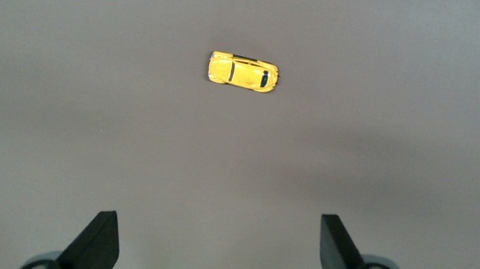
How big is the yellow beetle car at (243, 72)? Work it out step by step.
Real size ≈ 10.8 cm
Endpoints: (208, 64), (277, 80)
Size in pixels = √((277 - 208)² + (80 - 64)²) = 71 px
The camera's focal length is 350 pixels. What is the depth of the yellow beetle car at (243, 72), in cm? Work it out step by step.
Depth = focal length × real size / size in pixels = 350 × 10.8 / 71 = 53.2 cm
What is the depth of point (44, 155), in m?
0.580
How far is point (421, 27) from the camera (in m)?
0.517
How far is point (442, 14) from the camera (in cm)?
51.2
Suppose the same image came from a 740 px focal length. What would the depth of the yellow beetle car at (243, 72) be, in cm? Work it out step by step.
Depth = focal length × real size / size in pixels = 740 × 10.8 / 71 = 112.6 cm
